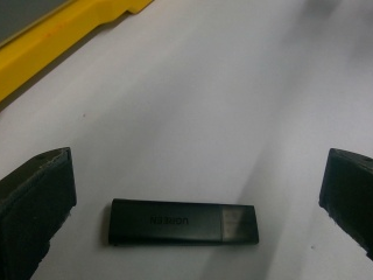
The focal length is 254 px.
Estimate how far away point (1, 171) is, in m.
0.12
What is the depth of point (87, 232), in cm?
10.9
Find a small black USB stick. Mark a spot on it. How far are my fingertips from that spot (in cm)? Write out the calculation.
Where the fingertips would meet: pixel (196, 157), depth: about 11.4 cm
Small black USB stick: pixel (182, 222), depth: about 10.4 cm
Ahead = object depth - fingertip depth = 10.4 - 11.4 = -1.0 cm
Right of the fingertips: about -0.7 cm
Down from the fingertips: about 2.6 cm
Straight-line distance = sqrt(ahead^2 + right^2 + down^2) = sqrt((-1.0)^2 + (-0.7)^2 + 2.6^2) = 2.9 cm
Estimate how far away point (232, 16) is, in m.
0.19
